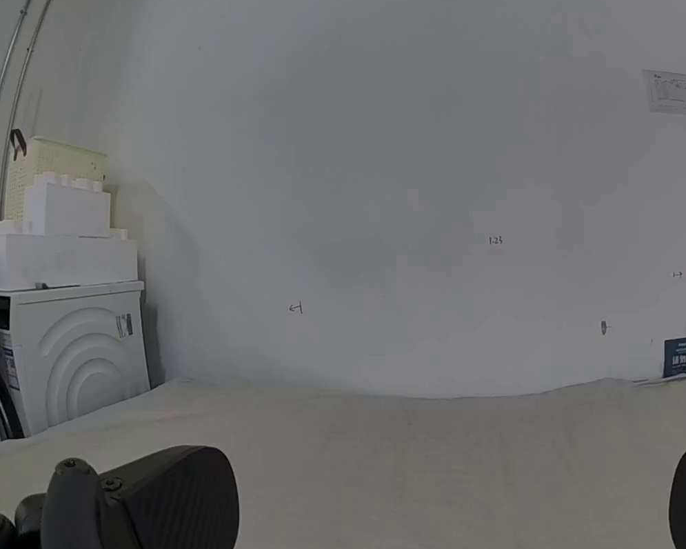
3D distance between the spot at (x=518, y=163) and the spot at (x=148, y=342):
154 cm
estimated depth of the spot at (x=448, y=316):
114 cm
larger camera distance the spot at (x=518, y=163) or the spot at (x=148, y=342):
the spot at (x=148, y=342)
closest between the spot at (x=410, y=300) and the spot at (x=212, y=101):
the spot at (x=410, y=300)
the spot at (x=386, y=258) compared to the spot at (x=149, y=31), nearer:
the spot at (x=386, y=258)
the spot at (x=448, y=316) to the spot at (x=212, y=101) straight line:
117 cm
